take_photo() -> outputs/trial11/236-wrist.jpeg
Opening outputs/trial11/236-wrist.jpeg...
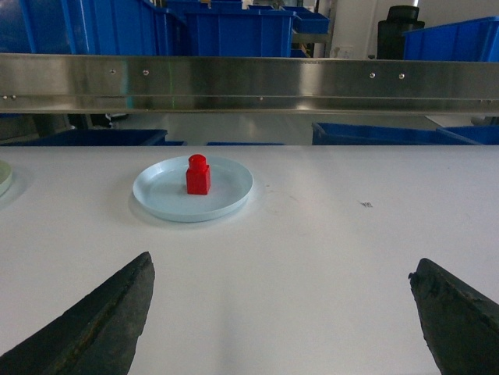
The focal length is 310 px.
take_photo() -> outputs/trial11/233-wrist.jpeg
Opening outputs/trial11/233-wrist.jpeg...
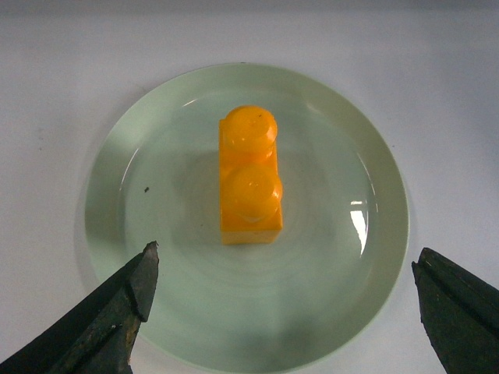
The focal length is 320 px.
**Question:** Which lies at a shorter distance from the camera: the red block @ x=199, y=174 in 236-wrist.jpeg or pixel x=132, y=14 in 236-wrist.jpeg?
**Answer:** Pretty sure it's the red block @ x=199, y=174 in 236-wrist.jpeg.

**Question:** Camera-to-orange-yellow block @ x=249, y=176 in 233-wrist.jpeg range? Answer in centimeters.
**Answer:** The orange-yellow block @ x=249, y=176 in 233-wrist.jpeg sits about 14.5 cm away.

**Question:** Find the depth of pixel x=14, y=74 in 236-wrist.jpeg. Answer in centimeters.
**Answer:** 53.4 cm, roughly.

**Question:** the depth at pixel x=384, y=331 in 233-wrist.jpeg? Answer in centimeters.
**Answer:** The depth is 18.4 cm.

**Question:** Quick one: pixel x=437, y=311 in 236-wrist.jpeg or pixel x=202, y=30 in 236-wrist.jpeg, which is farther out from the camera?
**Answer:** Pixel x=202, y=30 in 236-wrist.jpeg is deeper.

